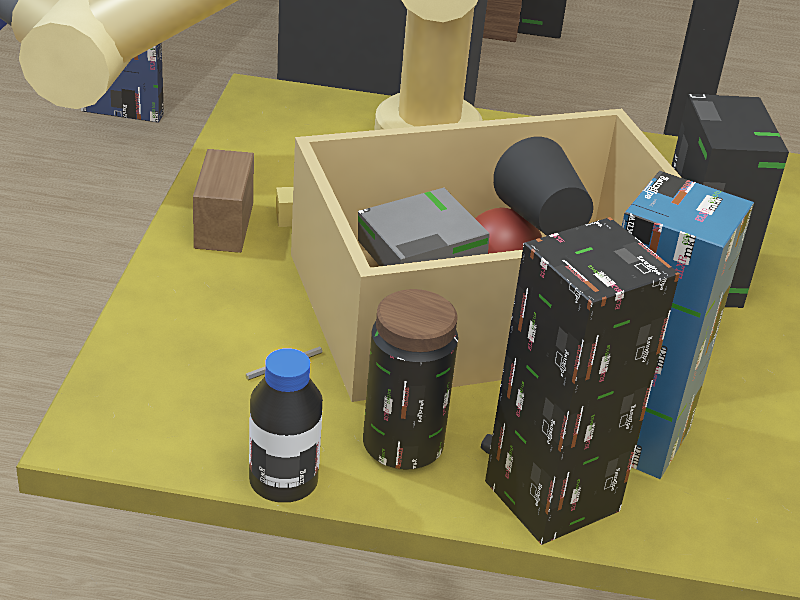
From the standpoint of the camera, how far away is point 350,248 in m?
0.99

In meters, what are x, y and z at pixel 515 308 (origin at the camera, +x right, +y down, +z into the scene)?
(0.076, 0.006, 0.875)

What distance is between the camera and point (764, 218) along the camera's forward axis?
1.11 meters

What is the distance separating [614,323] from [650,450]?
0.621ft

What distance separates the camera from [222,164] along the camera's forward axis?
3.894 feet

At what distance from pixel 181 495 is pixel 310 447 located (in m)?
0.10

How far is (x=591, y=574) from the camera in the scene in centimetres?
92.8

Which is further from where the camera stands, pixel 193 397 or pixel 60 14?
pixel 60 14

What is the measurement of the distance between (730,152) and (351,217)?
12.78 inches

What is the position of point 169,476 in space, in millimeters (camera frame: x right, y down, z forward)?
(-165, 126, 953)

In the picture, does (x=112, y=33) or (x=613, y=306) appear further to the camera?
(x=112, y=33)

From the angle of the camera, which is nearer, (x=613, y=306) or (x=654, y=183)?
(x=613, y=306)

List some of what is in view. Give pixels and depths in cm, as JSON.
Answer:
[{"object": "cup", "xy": [542, 186], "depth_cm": 106.9}, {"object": "bottle", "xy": [285, 429], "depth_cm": 89.9}]

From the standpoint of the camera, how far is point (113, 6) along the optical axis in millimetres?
1157

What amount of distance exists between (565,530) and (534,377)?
0.13 m

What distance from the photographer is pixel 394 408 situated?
93.6 cm

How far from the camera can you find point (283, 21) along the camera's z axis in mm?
2721

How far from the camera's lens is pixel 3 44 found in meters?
3.33
